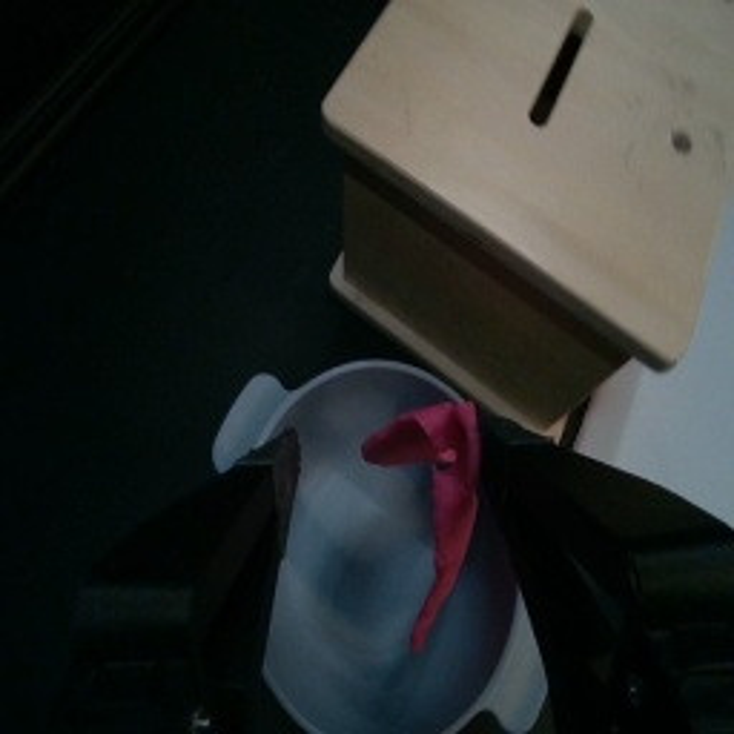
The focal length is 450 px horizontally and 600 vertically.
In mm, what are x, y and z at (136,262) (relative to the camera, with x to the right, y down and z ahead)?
(-169, -58, 325)

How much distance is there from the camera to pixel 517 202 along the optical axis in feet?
0.64

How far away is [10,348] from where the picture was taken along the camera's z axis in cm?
30.7

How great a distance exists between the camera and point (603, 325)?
7.19 inches

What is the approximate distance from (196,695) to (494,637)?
0.575 feet

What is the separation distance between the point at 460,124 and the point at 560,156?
1.82 inches

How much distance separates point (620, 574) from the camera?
2.96 inches

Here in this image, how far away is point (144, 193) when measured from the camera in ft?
1.13

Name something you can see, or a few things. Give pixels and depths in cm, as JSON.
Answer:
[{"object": "blue-grey bowl", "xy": [339, 560], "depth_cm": 26.3}]

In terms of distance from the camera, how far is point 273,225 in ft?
1.09

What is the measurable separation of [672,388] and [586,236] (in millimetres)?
156

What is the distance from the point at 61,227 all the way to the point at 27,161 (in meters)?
0.06

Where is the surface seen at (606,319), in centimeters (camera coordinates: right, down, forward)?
(9.7, -1.5, 18.1)

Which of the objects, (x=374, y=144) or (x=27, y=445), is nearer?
(x=374, y=144)

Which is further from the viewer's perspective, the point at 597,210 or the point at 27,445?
the point at 27,445

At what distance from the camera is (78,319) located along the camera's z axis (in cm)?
31.2

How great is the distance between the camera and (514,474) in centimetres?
11.6

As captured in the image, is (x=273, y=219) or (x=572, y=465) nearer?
(x=572, y=465)
